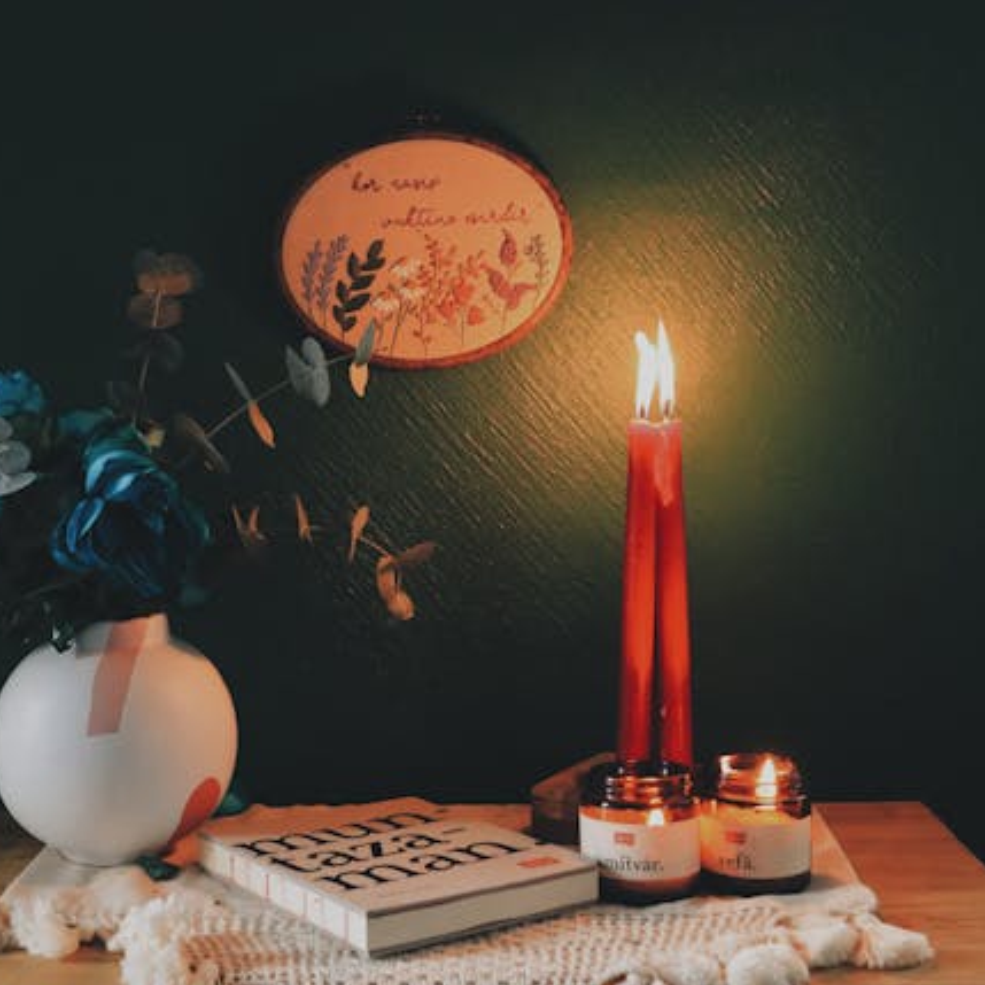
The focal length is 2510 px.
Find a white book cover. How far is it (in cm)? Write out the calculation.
Pixel: (405, 875)
Opposite edges: (198, 862), (598, 885)
Span in pixels = √((598 − 198)² + (885 − 862)²) = 401 px
Physical span ≈ 22.0 cm
Distance from the camera = focal length × physical span / span in pixels = 2510 × 22.0 / 401 = 137.7 cm
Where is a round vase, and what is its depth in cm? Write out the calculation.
Pixel: (113, 742)
Opposite edges: (8, 809), (219, 673)
Span in pixels = √((219 − 8)² + (809 − 673)²) = 251 px
Physical span ≈ 14.3 cm
Distance from the camera = focal length × physical span / span in pixels = 2510 × 14.3 / 251 = 143.0 cm
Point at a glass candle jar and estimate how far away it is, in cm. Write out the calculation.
Pixel: (641, 832)
Opposite edges: (634, 763), (650, 903)
Span in pixels = √((650 − 634)² + (903 − 763)²) = 141 px
Physical span ≈ 7.8 cm
Distance from the camera = focal length × physical span / span in pixels = 2510 × 7.8 / 141 = 138.9 cm
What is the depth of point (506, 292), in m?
1.590
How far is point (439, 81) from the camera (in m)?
1.612
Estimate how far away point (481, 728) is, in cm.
164.4
